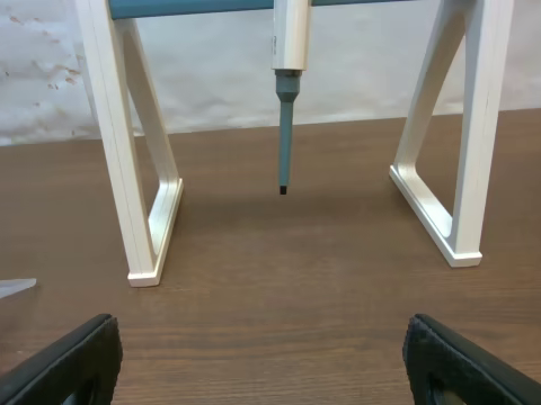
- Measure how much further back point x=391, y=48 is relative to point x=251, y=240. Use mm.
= 188
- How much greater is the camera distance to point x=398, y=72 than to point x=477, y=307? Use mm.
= 285
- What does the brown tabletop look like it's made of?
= It looks like wood or a wood-grain laminate.
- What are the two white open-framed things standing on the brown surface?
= They're the legs of a stand.
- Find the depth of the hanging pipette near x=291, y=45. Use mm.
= 232
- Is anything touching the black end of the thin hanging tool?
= No, the black end is hanging free in the air.
